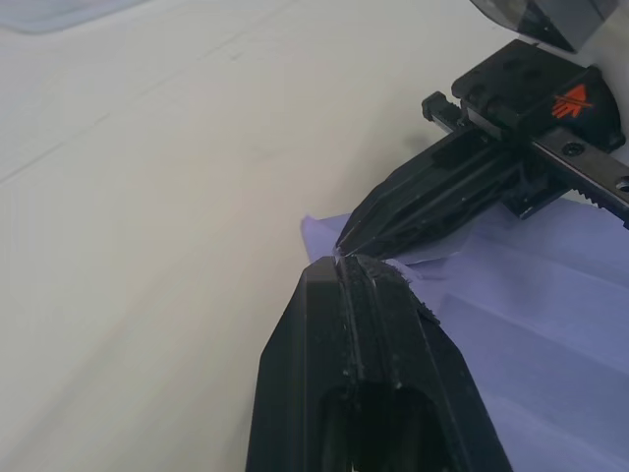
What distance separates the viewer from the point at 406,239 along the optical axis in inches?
5.26

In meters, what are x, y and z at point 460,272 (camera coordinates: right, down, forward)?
(0.055, 0.014, 0.147)

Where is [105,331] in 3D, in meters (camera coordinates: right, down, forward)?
(-0.075, 0.035, 0.137)

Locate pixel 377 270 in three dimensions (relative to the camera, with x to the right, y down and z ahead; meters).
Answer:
(0.012, 0.007, 0.076)

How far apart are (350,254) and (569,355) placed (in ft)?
0.261

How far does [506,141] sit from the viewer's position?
0.419 ft

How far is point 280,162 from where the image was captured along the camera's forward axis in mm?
200

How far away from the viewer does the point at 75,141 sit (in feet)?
0.711

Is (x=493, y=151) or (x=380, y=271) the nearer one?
(x=380, y=271)

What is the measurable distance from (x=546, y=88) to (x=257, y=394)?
0.121 meters

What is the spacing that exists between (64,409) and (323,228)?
111 millimetres

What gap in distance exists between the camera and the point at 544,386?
120mm

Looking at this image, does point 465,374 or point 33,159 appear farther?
point 33,159

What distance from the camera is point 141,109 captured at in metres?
0.237

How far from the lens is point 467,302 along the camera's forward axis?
14.1 cm

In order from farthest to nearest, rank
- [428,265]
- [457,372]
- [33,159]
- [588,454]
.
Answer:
[33,159]
[428,265]
[588,454]
[457,372]

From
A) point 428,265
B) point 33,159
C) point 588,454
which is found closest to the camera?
point 588,454

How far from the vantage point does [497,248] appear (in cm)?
15.2

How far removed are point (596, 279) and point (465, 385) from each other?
0.116 meters

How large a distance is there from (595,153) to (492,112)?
33 mm

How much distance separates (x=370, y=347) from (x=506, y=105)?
10.1 cm

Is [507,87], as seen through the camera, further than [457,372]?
Yes

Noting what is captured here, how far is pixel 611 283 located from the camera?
0.141 m
